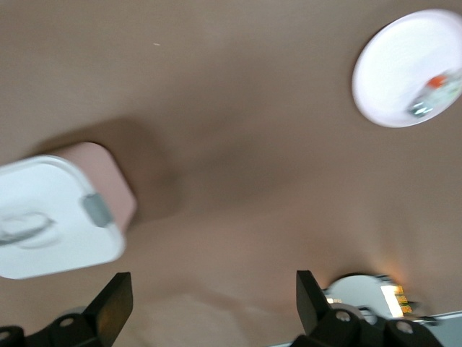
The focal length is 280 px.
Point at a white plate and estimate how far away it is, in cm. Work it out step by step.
Position in the image: (419, 46)
Opposite edges: (407, 15), (407, 126)
Apparent span = 126 - 15 = 111 px
Physical span ≈ 18.4 cm
Depth = focal length · physical span / apparent span = 280 · 18.4 / 111 = 46.4 cm
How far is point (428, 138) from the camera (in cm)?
53.3
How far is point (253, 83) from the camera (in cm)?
51.4
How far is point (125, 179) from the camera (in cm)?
63.7
